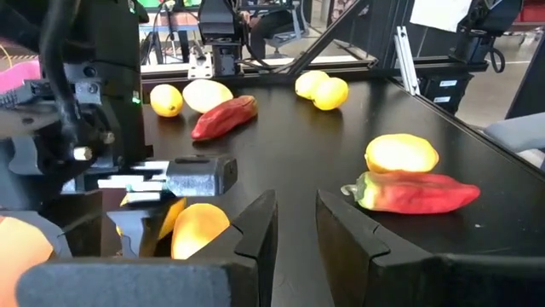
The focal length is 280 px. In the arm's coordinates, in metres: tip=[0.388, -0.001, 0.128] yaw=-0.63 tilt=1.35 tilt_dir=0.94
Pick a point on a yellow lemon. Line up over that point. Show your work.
Yellow lemon: at (307, 82)
Going straight down, the gripper lands: below the image
Error right in the image ≈ 0.051 m
Error up in the image ≈ 0.411 m
Image right, in the arm's axes = (cos(yaw), sin(yaw)) = (cos(-0.63), sin(-0.63)) = (0.808, -0.589)
Image up, in the arm's axes = (-sin(yaw), cos(yaw)) = (0.589, 0.808)
Move = error right × image right + error up × image up = 0.051 × (0.808, -0.589) + 0.411 × (0.589, 0.808) = (0.283, 0.302) m
Target = tip + move = (0.388, -0.001) + (0.283, 0.302) = (0.671, 0.301) m
Length of the move = √(0.283² + 0.302²) = 0.414 m
Lined up before moving (within 0.02 m)? 0.414 ≥ 0.02, so no
